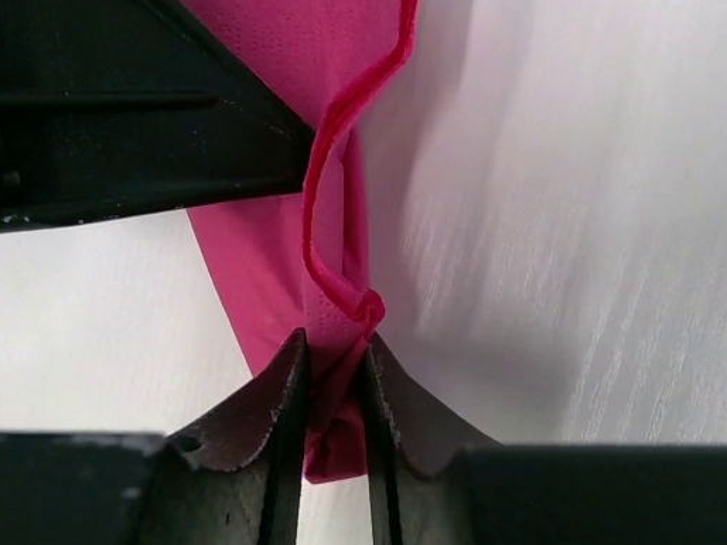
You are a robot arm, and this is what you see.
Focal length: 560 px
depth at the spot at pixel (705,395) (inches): 5
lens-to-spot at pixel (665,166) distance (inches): 5
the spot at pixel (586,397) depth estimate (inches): 5
